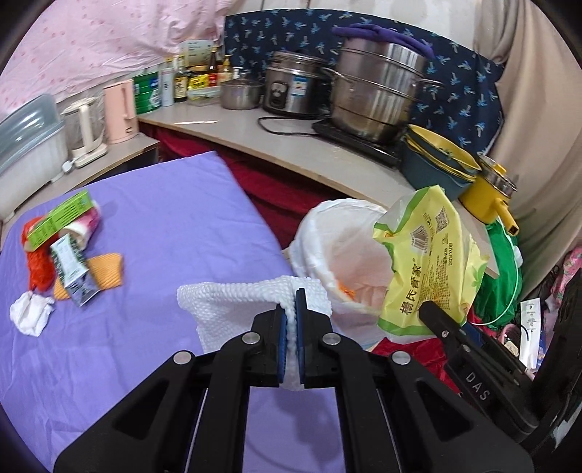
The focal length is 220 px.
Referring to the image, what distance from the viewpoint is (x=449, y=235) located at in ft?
0.513

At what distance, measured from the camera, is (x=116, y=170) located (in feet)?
1.745

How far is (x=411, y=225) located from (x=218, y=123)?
67.1cm

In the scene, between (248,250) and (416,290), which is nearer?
(416,290)

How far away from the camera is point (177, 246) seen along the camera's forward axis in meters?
0.315

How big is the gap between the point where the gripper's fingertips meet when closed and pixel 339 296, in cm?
16.2

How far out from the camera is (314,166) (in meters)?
0.493

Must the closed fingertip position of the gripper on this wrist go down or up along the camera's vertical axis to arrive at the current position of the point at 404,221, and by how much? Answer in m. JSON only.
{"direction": "up", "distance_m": 0.050}

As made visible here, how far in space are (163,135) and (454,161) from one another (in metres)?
0.929

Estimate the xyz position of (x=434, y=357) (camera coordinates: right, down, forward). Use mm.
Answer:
(473, 403, 554)

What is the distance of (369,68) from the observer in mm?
443

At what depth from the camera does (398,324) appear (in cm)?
17.3

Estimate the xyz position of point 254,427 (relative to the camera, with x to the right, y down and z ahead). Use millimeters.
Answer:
(-39, 199, 167)

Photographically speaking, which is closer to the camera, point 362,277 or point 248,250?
point 248,250

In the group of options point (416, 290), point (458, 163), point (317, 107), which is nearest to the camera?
point (416, 290)

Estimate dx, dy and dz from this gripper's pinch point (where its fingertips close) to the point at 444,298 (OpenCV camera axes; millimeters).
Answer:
(121, 14, 12)

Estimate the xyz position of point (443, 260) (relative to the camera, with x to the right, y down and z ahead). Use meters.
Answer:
(0.128, 0.020, 0.157)

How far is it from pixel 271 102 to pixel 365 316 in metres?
0.778

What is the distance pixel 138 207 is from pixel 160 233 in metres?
0.100

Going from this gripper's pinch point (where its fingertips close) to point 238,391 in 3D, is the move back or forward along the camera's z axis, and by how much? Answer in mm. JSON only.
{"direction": "back", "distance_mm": 82}

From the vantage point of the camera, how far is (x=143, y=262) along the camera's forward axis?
0.918 feet

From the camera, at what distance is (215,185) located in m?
0.439

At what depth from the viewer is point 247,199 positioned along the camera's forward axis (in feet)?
1.401

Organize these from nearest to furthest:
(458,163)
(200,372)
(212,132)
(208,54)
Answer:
(200,372) < (458,163) < (212,132) < (208,54)

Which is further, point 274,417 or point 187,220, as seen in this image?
point 187,220

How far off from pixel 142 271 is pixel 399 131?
0.716 m

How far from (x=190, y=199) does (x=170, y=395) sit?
403 mm
